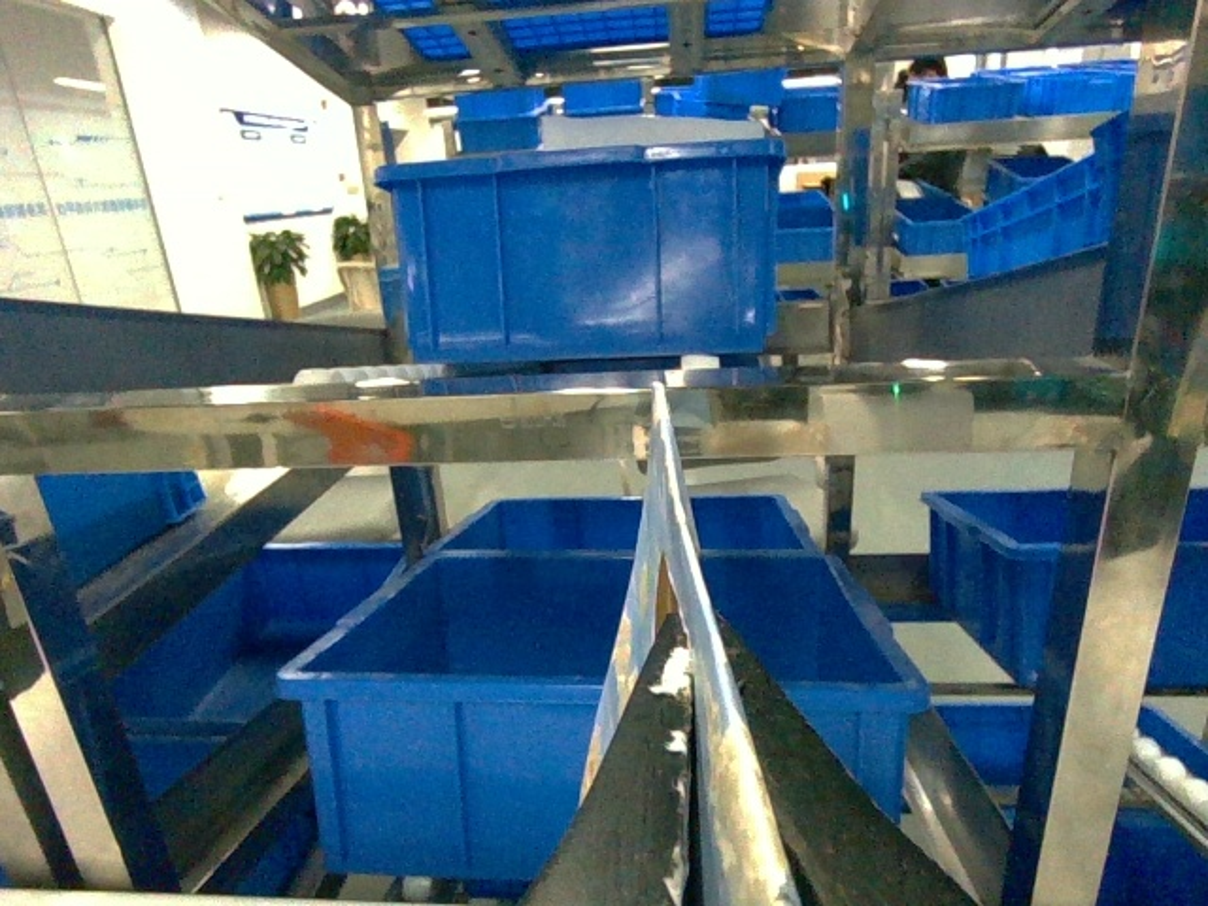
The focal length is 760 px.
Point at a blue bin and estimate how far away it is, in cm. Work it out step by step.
Position in the image: (676, 216)
Edges: (402, 260), (773, 245)
Size in the image = √((773 − 402)² + (260 − 245)²) = 371 px
Real size ≈ 32.2 cm
Depth = focal length × real size ÷ size in the image = 760 × 32.2 ÷ 371 = 66.0 cm
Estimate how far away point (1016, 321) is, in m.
0.507
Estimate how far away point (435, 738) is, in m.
0.550
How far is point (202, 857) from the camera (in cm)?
64.2
